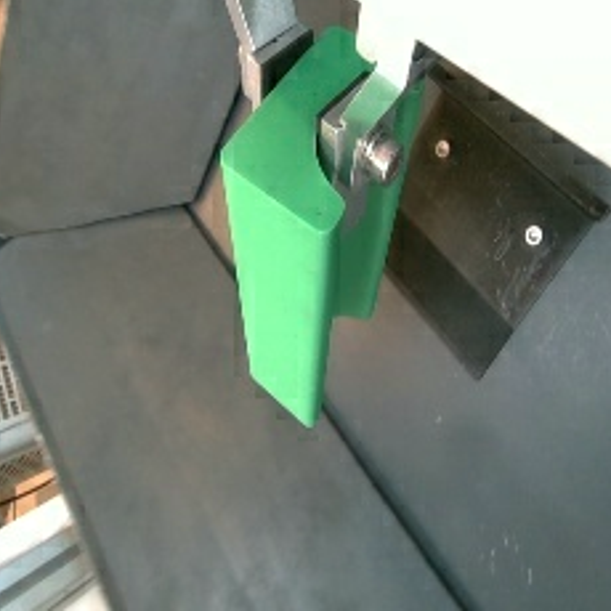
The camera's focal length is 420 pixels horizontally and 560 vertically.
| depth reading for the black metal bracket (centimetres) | 28.8 |
